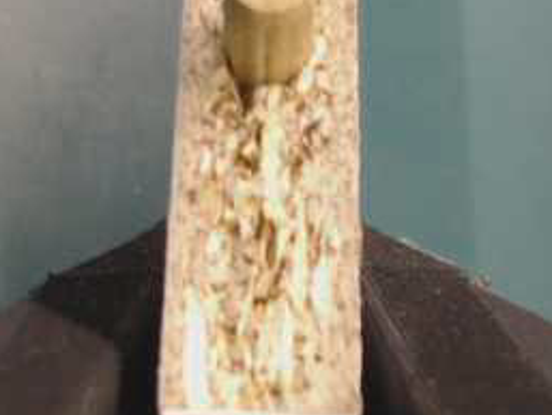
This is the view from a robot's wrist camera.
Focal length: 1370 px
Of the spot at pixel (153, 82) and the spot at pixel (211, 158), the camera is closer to the spot at pixel (211, 158).
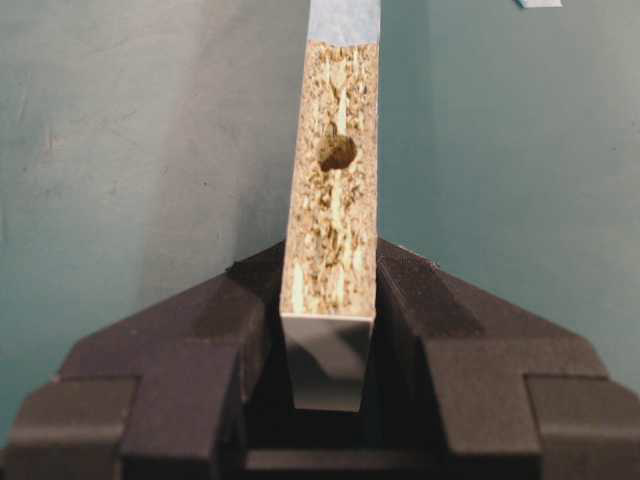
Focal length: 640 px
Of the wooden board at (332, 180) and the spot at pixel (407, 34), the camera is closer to the wooden board at (332, 180).
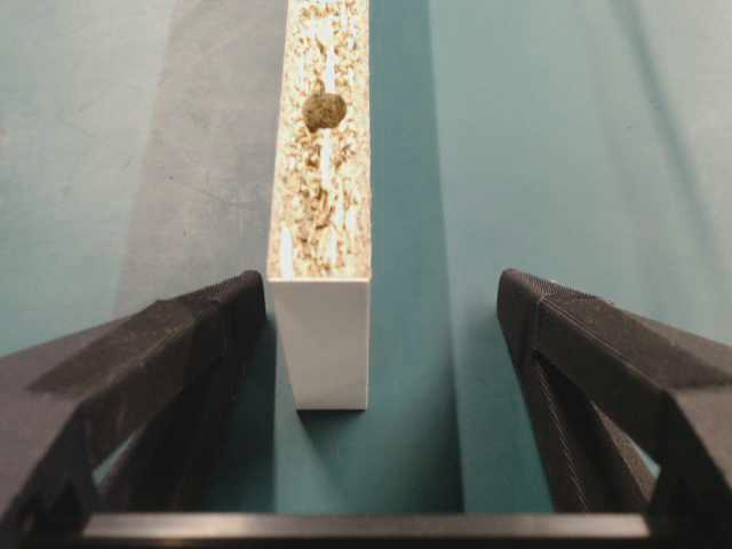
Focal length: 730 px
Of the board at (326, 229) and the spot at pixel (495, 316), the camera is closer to the board at (326, 229).
